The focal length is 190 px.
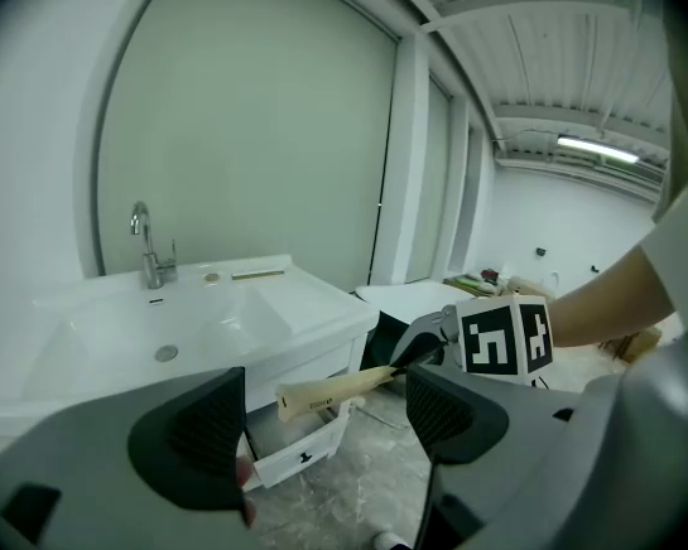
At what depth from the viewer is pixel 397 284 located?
141.6cm

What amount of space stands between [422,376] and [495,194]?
4.21 metres

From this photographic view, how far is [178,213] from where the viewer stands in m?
0.55

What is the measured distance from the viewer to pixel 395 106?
3.445 ft

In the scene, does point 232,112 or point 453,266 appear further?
point 453,266

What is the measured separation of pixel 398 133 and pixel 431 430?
4.909 feet

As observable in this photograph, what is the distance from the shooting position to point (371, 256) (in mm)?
1374

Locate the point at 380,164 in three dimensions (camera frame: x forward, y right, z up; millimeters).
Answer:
(1155, 247, 733)

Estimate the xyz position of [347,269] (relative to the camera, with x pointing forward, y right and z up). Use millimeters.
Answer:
(1244, 25, 37)

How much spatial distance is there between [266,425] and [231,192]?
848 millimetres

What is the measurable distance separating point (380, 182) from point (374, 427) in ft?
4.86

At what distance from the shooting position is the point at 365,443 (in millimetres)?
757

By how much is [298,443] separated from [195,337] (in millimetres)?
409

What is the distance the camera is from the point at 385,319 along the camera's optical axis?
2.216 feet

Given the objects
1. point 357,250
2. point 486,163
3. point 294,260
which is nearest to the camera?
point 294,260

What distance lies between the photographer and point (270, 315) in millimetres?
467

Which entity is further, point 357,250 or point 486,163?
point 486,163

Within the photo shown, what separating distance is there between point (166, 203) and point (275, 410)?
821 millimetres

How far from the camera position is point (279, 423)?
494 millimetres

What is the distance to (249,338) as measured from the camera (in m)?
0.50

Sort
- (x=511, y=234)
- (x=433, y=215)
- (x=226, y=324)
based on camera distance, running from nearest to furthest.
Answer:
(x=226, y=324), (x=433, y=215), (x=511, y=234)

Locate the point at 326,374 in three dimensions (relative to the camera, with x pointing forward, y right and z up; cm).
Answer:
(40.2, -3.9, -22.5)
